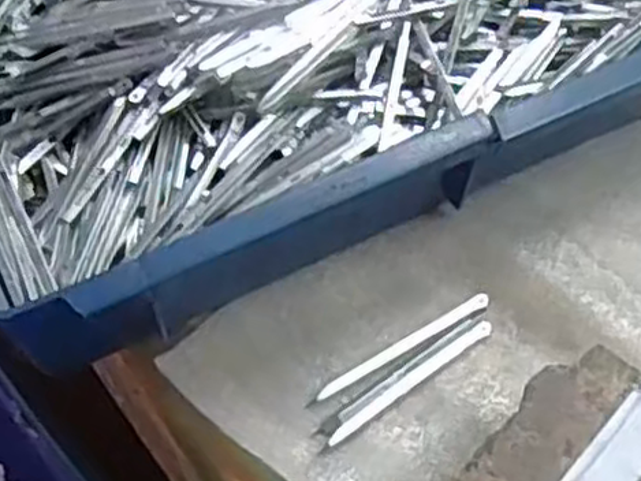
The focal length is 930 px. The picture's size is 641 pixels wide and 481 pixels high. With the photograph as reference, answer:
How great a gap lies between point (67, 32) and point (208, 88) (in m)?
0.073

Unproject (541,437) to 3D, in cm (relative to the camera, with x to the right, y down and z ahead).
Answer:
(8.2, 7.3, 34.7)

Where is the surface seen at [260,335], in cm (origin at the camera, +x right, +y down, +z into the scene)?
(-2.6, 4.1, 40.4)

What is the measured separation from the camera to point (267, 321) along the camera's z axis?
40.8cm

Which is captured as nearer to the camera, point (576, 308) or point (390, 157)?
point (390, 157)

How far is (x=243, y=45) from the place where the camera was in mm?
425

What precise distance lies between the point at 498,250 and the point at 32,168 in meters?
0.216

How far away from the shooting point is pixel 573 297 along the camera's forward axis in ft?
1.336

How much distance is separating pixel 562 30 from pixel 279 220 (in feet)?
0.598

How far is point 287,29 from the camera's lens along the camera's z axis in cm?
43.3

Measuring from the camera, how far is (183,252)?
0.347m

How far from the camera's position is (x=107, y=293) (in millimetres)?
337

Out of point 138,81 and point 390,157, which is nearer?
point 390,157

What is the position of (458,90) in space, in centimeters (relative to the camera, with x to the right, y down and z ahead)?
(6.3, -6.8, 42.7)

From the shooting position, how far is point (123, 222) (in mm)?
414

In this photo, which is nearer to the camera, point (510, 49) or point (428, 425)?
point (428, 425)

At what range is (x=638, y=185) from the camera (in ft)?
1.410

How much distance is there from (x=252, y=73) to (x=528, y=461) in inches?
8.07

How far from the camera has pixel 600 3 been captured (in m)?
0.447

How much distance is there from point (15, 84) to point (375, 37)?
0.169 meters

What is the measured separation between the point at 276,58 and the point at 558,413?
0.198m
